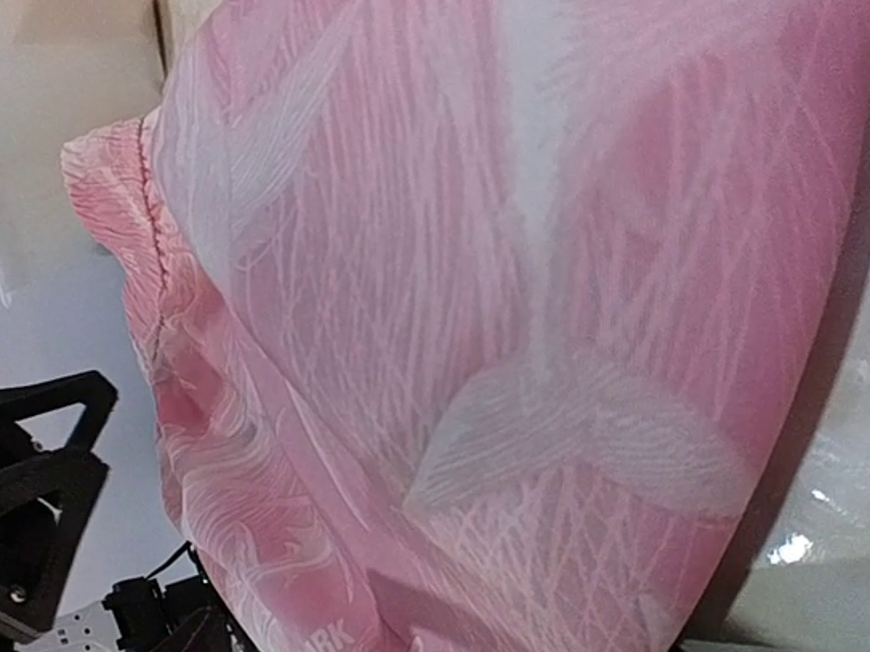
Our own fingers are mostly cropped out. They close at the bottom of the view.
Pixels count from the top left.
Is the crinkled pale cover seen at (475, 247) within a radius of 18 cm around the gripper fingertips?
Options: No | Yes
Yes
